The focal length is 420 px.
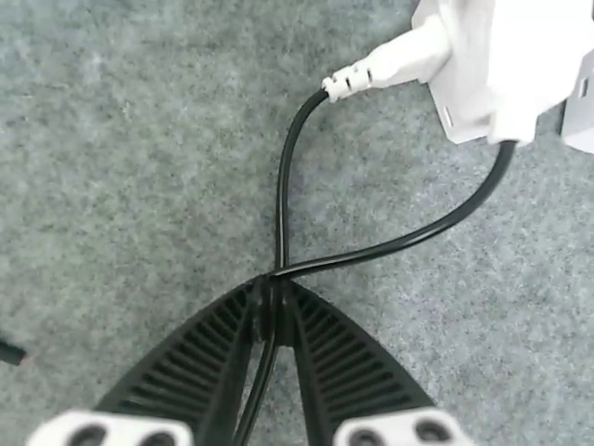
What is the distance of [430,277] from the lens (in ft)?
0.478

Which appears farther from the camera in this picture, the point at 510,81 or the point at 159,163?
the point at 159,163

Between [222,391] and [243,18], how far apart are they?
117 millimetres

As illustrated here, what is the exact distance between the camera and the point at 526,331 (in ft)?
0.493

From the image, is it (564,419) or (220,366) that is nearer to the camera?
(220,366)

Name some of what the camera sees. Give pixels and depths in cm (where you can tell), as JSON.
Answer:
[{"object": "black rubber cord", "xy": [283, 186]}, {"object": "white plug", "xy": [400, 61], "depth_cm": 12.6}]

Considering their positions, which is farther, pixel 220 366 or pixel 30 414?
pixel 30 414

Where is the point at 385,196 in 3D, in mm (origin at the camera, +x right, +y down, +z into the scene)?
(28, -9, 145)

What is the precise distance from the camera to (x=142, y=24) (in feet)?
0.443

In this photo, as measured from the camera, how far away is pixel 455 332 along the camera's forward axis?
14.6 centimetres

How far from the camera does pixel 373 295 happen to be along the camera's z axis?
0.142 m

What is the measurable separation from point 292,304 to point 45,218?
0.080m

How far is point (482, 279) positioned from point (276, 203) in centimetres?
7.8

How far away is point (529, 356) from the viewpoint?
150mm

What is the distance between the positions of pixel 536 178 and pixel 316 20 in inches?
3.86

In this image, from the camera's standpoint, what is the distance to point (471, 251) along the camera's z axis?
0.149m

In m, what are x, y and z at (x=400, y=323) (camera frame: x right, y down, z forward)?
(0.032, 0.034, 0.143)

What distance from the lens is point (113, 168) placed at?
13.1 centimetres
